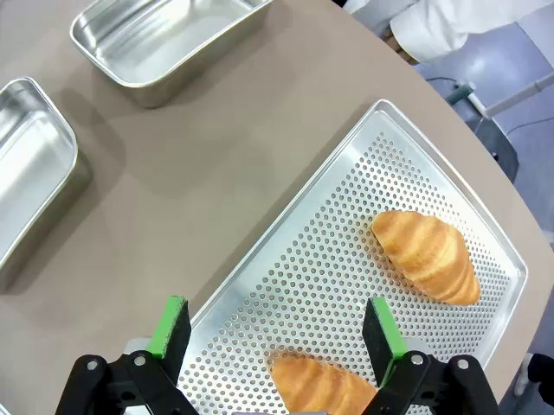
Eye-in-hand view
(1) the depth at the perforated tray seen at (346, 225) in millimeters?
Solution: 282 millimetres
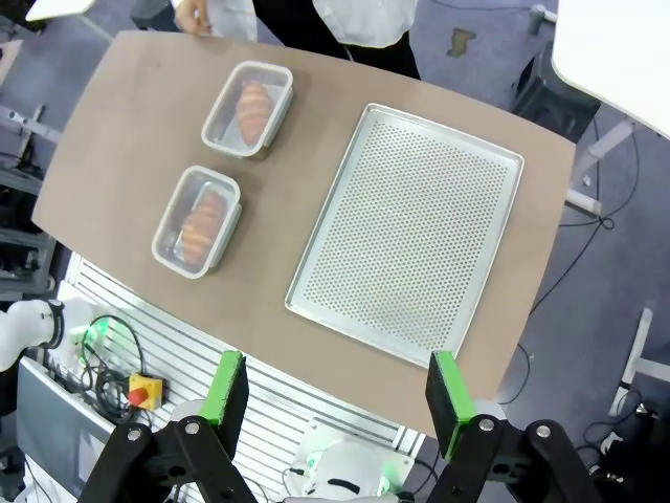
(2) the depth at the perforated metal tray seen at (408, 226) in millimeters?
Solution: 642 millimetres
